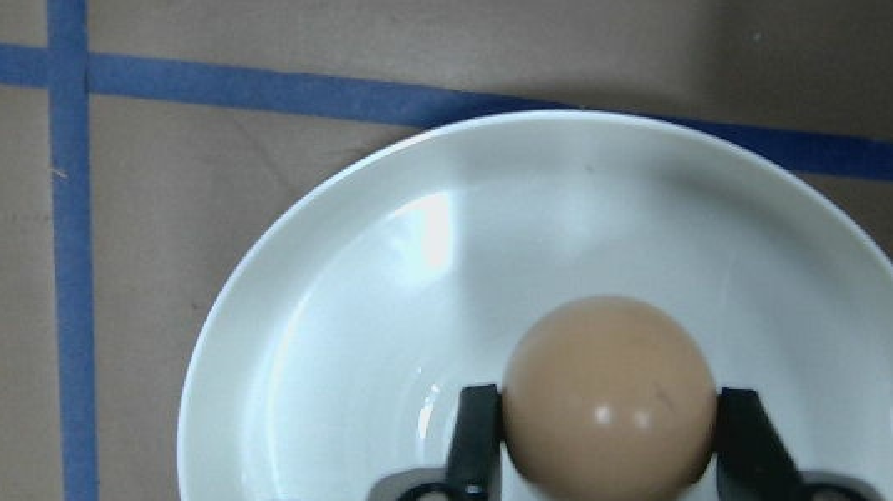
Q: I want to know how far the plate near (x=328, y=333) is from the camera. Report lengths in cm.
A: 19.3 cm
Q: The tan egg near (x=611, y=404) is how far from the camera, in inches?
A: 5.1 in
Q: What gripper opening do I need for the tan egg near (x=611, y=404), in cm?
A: 4.0 cm
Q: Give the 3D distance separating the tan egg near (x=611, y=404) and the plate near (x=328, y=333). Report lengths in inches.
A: 3.5 in
